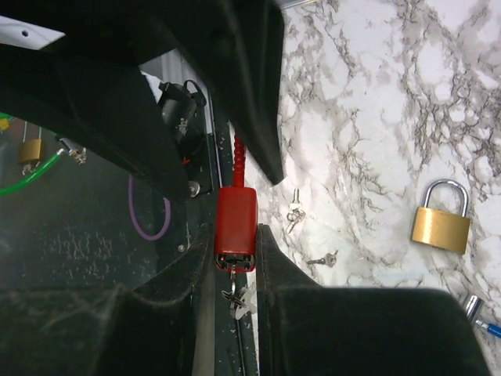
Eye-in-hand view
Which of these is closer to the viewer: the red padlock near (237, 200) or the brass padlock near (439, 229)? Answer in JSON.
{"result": "red padlock"}
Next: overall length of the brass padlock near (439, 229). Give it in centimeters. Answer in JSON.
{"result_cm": 9.9}
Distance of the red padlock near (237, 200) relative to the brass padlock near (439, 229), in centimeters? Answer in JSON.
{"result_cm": 39.0}
